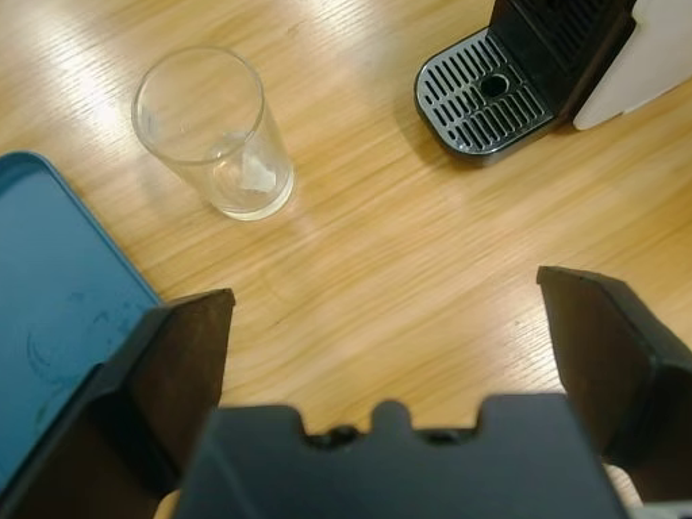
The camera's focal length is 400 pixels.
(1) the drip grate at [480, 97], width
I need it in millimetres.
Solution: 68 millimetres
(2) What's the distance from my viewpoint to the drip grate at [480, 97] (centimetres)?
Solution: 26.9 centimetres
